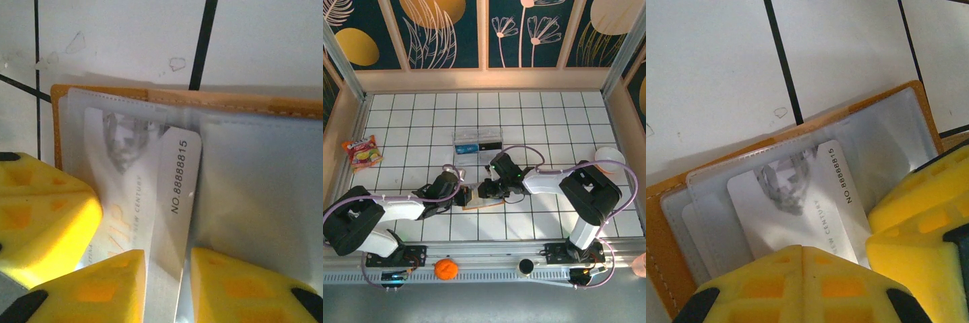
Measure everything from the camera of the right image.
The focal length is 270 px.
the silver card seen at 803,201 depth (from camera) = 10.1 cm.
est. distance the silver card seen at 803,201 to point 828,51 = 7.8 cm.
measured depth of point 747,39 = 11.0 cm.
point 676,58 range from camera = 9.3 cm.
